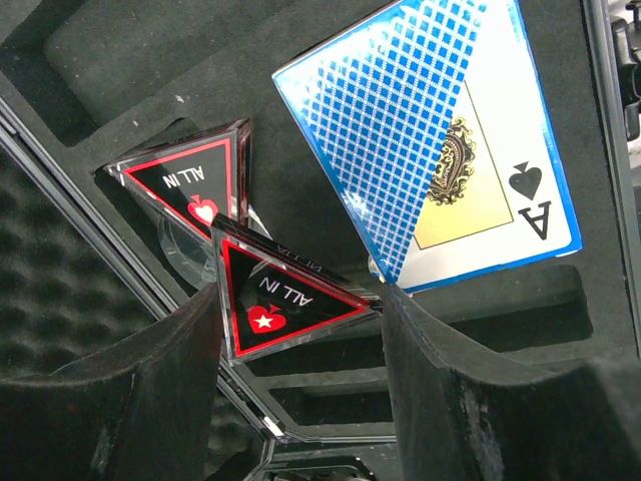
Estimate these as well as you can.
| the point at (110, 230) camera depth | 0.19 meters |
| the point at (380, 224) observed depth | 0.13 meters |
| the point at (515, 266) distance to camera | 0.13 meters |
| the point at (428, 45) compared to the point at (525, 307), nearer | The point at (428, 45) |
